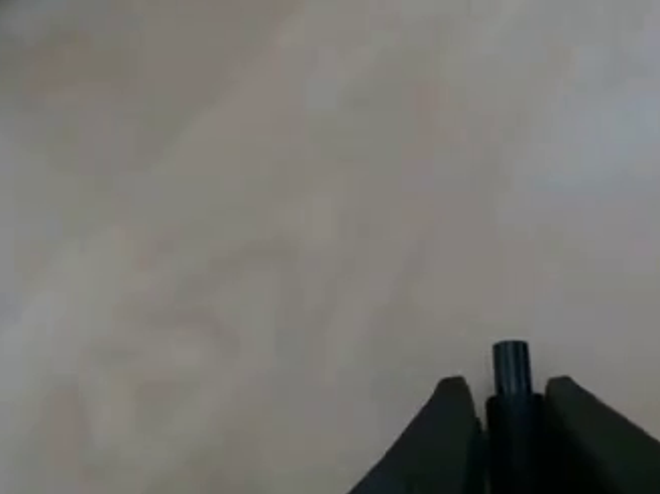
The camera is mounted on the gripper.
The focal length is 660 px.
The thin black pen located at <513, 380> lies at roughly 10.1 cm from the camera.
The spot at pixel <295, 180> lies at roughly 13.3 cm from the camera.
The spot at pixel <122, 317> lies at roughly 13.0 cm from the camera.
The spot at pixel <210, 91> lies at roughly 14.6 cm from the camera.
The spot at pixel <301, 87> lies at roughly 14.2 cm from the camera.
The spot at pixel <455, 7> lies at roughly 14.2 cm from the camera.
